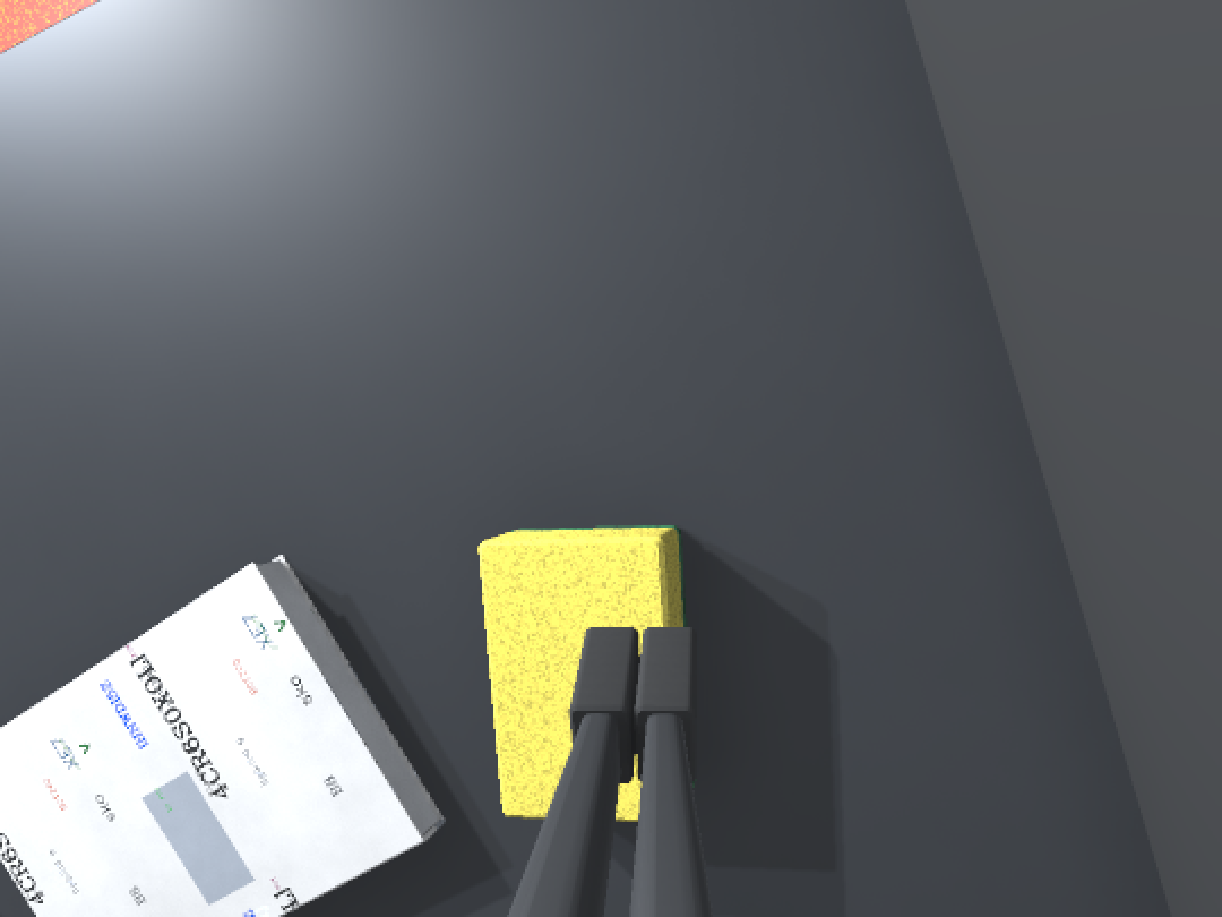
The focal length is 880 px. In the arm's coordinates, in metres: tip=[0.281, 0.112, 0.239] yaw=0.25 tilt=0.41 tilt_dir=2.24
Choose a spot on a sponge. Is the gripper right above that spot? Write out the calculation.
Sponge: at (546, 637)
Going straight down, the gripper lands at: (774, 508)
Offset right in the picture ≈ -0.084 m
Offset up in the picture ≈ -0.048 m
Picture right, in the arm's axes = (cos(yaw), sin(yaw)) = (cos(0.25), sin(0.25)) = (0.969, 0.247)
Picture up, in the arm's axes = (-sin(yaw), cos(yaw)) = (-0.247, 0.969)
Move = offset right × picture right + offset up × picture up = -0.084 × (0.969, 0.247) + (-0.048) × (-0.247, 0.969) = (-0.070, -0.067) m
Goal = tip + move = (0.281, 0.112) + (-0.070, -0.067) = (0.211, 0.045) m
Distance to move = √((-0.070)² + (-0.067)²) = 0.097 m
Lined up (within 0.02 m)? 0.097 ≥ 0.02, so no
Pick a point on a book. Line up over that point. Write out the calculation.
Book: at (198, 786)
Going straight down, the gripper lands at: (774, 508)
Offset right in the picture ≈ -0.257 m
Offset up in the picture ≈ -0.130 m
Picture right, in the arm's axes = (cos(yaw), sin(yaw)) = (cos(0.25), sin(0.25)) = (0.969, 0.247)
Picture up, in the arm's axes = (-sin(yaw), cos(yaw)) = (-0.247, 0.969)
Move = offset right × picture right + offset up × picture up = -0.257 × (0.969, 0.247) + (-0.130) × (-0.247, 0.969) = (-0.217, -0.189) m
Goal = tip + move = (0.281, 0.112) + (-0.217, -0.189) = (0.064, -0.077) m
Distance to move = √((-0.217)² + (-0.189)²) = 0.288 m
Already lined up (within 0.02 m)? 0.288 ≥ 0.02, so no
